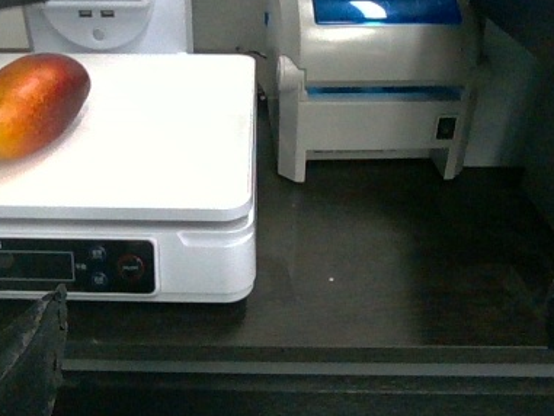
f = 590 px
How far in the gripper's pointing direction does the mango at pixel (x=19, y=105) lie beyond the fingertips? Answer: About 27.7 centimetres
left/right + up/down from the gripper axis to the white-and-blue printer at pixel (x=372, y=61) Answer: Right by 9.2 centimetres and down by 9.3 centimetres
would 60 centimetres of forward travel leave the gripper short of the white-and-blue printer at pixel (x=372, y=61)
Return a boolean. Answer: False
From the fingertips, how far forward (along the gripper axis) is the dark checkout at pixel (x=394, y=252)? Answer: About 29.8 centimetres
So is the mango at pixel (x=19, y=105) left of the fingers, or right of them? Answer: Left
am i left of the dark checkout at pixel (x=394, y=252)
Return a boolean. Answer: True
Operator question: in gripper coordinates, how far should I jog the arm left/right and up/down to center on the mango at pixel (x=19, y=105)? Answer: Left by 16.0 centimetres and down by 8.3 centimetres
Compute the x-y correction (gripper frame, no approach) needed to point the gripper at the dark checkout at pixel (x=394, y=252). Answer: Right by 10.6 centimetres and down by 21.6 centimetres
